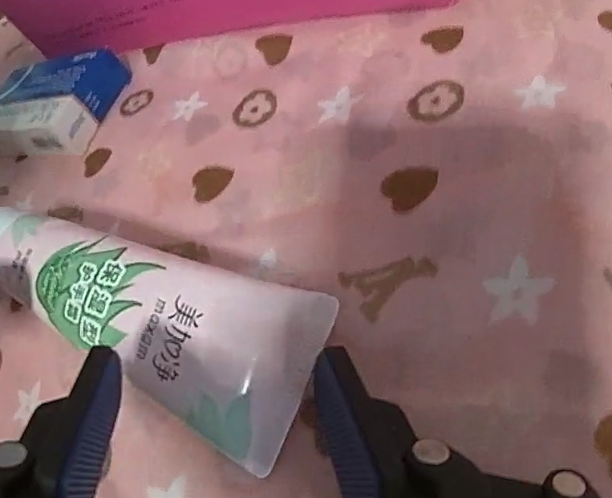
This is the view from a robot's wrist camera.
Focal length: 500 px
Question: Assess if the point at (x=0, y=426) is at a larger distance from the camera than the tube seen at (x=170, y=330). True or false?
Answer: true

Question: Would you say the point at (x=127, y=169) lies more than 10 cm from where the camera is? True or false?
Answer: true

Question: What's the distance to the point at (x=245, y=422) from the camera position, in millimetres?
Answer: 122 mm

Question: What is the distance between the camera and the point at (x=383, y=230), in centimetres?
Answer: 15.2 cm

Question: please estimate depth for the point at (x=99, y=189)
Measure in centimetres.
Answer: 21.6 cm

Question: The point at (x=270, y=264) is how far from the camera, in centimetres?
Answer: 16.0 cm

